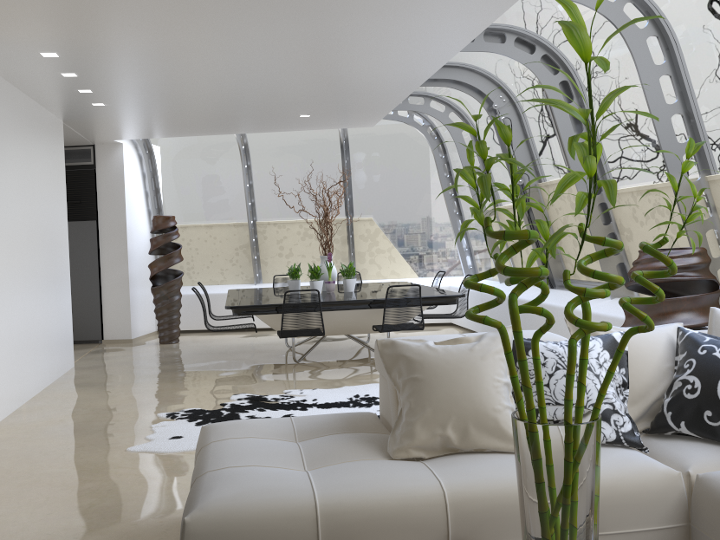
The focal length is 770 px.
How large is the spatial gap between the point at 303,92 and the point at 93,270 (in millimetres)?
5053

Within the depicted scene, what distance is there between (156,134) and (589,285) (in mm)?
6030

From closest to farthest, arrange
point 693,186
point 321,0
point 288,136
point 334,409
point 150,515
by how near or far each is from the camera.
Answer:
point 693,186
point 150,515
point 321,0
point 334,409
point 288,136

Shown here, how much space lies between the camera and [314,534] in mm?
2639

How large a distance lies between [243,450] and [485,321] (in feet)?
5.84

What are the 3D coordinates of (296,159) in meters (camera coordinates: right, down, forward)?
(-0.98, -1.72, 11.88)

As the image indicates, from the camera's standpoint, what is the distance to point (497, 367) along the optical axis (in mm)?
3207

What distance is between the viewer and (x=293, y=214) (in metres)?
12.2

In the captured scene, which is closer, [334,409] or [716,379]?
[716,379]

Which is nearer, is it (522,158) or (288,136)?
(522,158)

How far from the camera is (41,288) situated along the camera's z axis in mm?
7742

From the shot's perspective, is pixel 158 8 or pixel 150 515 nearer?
pixel 150 515

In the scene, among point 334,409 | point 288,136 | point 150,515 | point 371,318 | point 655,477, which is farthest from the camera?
point 288,136

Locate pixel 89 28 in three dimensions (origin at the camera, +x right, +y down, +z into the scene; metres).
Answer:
(-1.87, -1.67, 5.30)

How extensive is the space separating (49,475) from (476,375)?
2.95m

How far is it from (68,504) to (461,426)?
7.66 ft

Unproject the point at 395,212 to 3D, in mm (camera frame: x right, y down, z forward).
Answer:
(557, -898, 12040)

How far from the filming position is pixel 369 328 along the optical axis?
854 cm

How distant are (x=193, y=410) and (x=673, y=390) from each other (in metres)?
4.17

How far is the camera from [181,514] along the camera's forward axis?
3936mm

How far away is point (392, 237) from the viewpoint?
12166 mm

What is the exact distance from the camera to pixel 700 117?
5.54 meters

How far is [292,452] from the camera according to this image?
10.8ft
